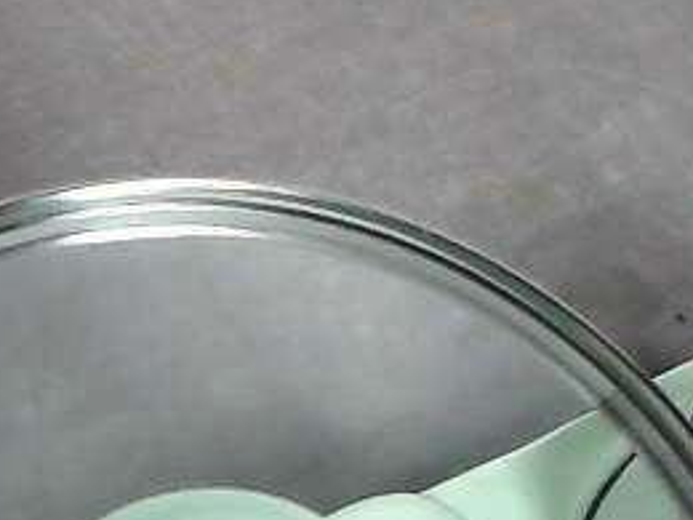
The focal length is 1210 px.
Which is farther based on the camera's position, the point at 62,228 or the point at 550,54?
the point at 550,54

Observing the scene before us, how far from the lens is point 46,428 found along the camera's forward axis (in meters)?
0.430

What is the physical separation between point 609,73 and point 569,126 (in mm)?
36

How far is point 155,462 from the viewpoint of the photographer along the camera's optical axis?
42.5 centimetres

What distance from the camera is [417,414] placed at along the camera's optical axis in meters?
0.425

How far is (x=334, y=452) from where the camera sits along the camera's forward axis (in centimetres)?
42.2

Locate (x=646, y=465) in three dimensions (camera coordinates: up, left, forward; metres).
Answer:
(-0.029, -0.042, 0.173)

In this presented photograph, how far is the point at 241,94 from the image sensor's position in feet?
1.719

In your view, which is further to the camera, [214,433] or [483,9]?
[483,9]

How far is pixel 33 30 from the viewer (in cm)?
53.1

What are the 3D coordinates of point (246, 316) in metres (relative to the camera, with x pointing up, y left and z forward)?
(-0.021, 0.037, 0.452)

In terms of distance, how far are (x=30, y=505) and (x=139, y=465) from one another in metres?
0.043

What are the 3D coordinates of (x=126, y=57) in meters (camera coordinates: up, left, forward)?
(0.088, 0.095, 0.528)

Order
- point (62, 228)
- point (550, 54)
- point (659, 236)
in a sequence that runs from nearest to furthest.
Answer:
point (62, 228), point (659, 236), point (550, 54)

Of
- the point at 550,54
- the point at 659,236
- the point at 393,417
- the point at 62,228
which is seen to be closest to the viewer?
the point at 62,228

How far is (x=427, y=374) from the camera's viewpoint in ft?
1.409

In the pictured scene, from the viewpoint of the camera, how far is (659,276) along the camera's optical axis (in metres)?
0.503

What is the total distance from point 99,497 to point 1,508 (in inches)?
1.44

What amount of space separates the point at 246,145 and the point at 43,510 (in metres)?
0.176

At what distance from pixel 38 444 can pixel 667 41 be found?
0.332m

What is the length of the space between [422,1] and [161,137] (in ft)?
0.456

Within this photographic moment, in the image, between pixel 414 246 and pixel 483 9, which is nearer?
pixel 414 246

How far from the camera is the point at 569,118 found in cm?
53.9
